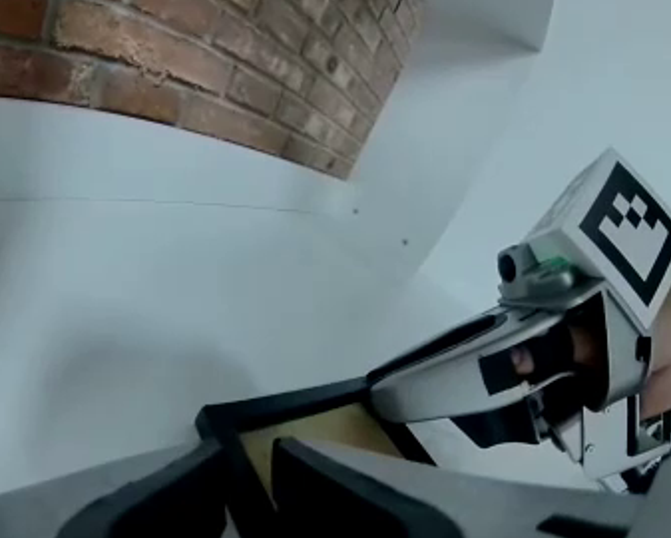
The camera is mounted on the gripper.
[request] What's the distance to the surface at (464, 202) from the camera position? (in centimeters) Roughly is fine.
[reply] Close to 61 centimeters.
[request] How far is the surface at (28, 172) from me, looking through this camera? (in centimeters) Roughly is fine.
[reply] 16 centimeters from the camera.
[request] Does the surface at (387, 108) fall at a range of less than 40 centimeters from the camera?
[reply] No.
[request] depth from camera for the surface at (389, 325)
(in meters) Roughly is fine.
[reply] The depth is 0.33 meters.
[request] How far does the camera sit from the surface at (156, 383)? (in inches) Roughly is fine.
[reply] It's roughly 5 inches from the lens.
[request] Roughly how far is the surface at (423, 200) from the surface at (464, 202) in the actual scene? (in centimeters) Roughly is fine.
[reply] Close to 8 centimeters.
